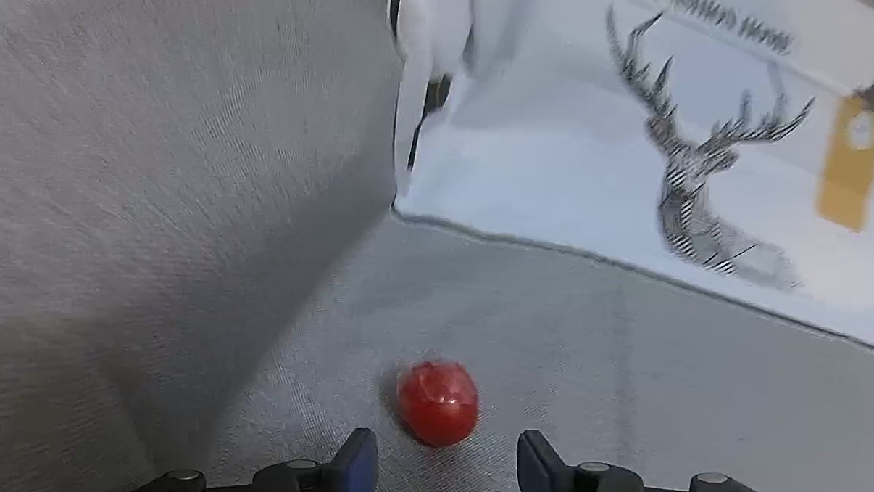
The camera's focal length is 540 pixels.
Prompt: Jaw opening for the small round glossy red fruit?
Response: approx. 31 millimeters

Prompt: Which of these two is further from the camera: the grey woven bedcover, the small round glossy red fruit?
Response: the grey woven bedcover

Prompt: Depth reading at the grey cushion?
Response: approx. 86 millimeters

